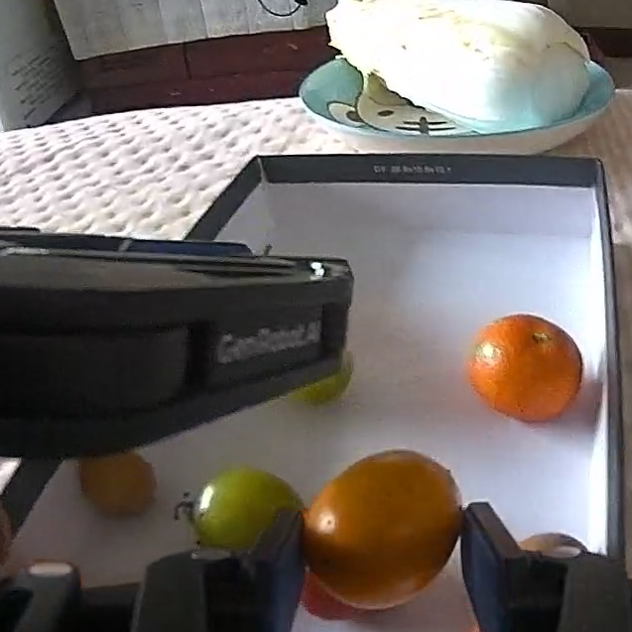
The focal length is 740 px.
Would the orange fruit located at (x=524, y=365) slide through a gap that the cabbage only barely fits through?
yes

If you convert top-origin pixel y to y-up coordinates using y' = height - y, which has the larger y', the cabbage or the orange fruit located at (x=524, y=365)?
the cabbage

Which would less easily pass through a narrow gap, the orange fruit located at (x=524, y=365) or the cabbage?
the cabbage

